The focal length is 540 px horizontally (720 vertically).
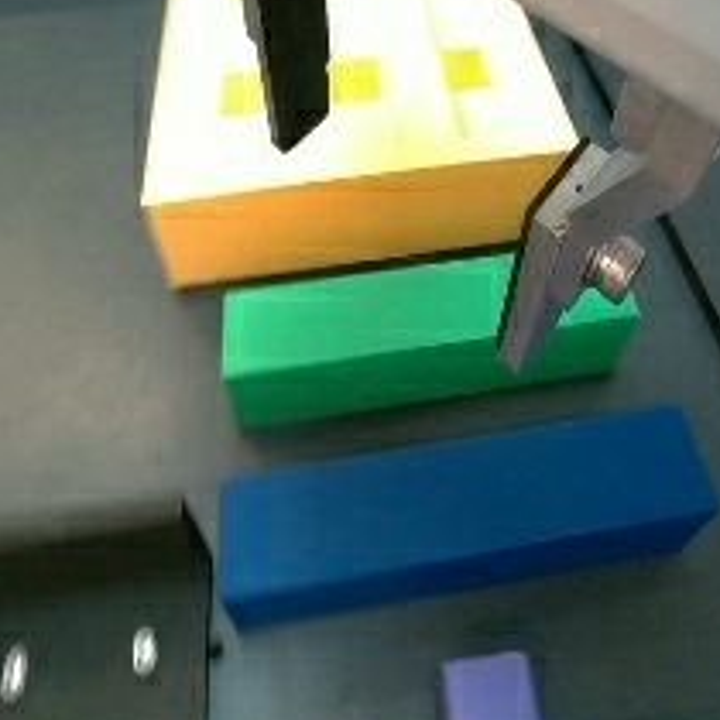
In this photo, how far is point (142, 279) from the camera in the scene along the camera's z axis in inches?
12.34

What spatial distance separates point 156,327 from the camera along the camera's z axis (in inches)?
11.76

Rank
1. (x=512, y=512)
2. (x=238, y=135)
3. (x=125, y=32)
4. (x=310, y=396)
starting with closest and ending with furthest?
(x=512, y=512) < (x=310, y=396) < (x=238, y=135) < (x=125, y=32)

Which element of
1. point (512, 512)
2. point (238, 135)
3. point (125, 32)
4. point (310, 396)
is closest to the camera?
point (512, 512)

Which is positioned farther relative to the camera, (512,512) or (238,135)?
(238,135)

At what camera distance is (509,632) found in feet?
0.746

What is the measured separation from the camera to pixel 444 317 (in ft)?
0.831

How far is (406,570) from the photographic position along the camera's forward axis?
0.679ft

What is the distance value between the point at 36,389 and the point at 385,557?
0.201 m

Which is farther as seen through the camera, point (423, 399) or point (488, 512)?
point (423, 399)

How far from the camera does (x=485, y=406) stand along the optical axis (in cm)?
27.4

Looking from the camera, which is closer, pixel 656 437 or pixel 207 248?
pixel 656 437

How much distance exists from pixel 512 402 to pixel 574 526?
0.074 meters

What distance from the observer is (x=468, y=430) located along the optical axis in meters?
0.269

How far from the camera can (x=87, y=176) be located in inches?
13.92

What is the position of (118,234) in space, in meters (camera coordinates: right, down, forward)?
(-0.149, -0.058, 0.329)

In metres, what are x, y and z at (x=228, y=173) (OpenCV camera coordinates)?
(-0.068, -0.072, 0.274)

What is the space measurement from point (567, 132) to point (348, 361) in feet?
0.509

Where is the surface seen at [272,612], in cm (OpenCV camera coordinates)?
(-3.5, 7.5, 21.6)

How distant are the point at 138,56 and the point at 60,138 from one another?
8.3cm

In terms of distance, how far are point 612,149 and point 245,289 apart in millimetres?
257

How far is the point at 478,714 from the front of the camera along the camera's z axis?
0.187 meters

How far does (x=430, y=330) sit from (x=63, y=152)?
280 mm
